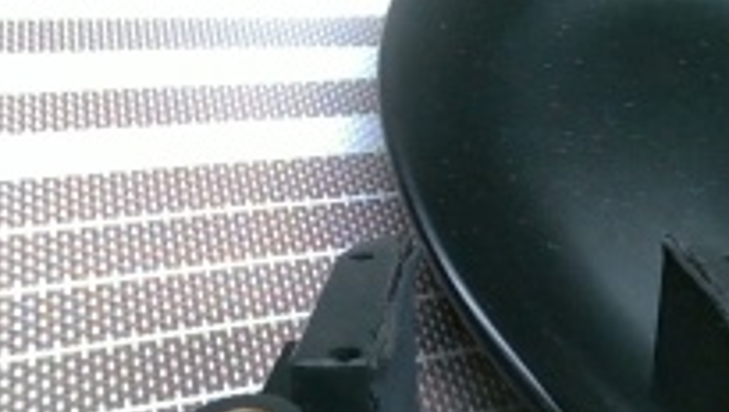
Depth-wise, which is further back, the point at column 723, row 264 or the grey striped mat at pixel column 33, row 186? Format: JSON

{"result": "grey striped mat at pixel column 33, row 186"}

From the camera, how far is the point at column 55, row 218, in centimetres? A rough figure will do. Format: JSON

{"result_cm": 15}

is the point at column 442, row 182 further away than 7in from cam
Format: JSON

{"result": false}

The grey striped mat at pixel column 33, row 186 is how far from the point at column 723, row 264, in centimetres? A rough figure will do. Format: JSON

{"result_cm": 12}

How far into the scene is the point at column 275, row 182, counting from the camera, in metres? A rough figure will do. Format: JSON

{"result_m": 0.16}

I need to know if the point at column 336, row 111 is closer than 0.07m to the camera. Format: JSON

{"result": false}

